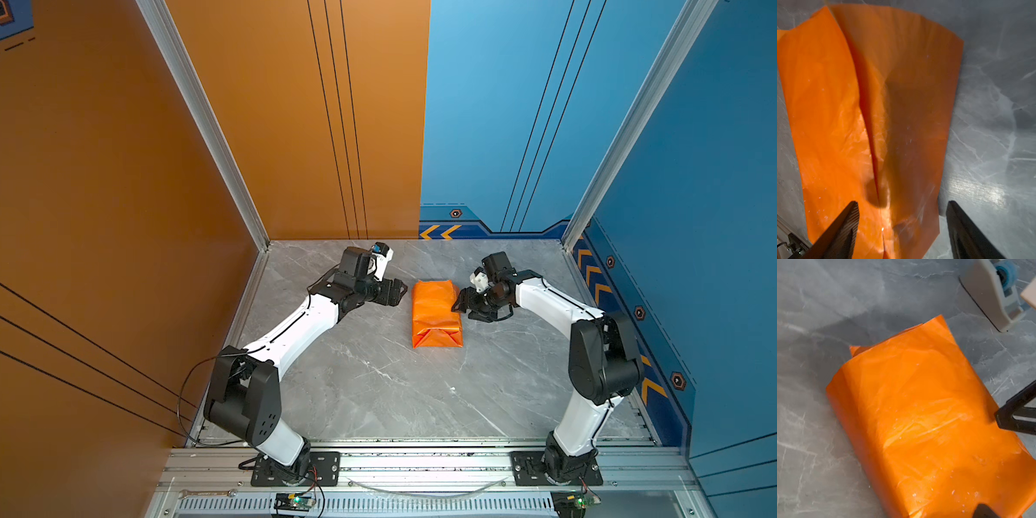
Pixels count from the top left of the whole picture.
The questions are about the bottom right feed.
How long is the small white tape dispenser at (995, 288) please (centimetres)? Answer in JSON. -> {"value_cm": 11}
